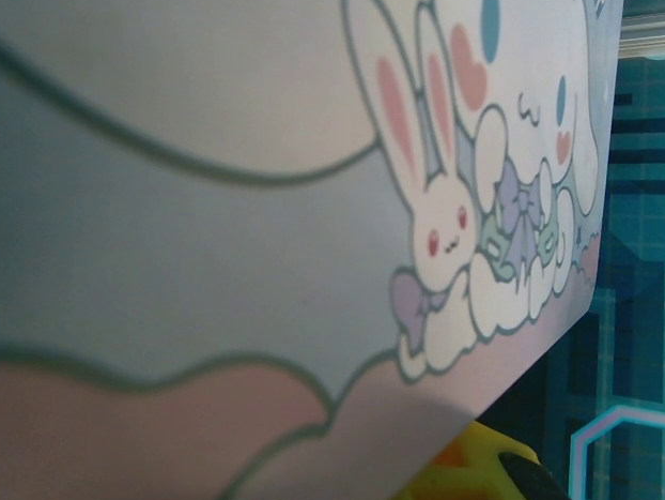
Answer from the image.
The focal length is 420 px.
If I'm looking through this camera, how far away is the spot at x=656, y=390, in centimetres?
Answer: about 50.6 centimetres
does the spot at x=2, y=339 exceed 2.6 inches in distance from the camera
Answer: no
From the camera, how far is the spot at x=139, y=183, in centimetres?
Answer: about 3.5 centimetres
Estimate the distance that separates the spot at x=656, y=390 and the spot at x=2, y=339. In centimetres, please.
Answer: about 65.7 centimetres
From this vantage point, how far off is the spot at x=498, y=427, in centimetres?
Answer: about 56.3 centimetres
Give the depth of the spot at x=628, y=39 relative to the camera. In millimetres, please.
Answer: about 565 millimetres
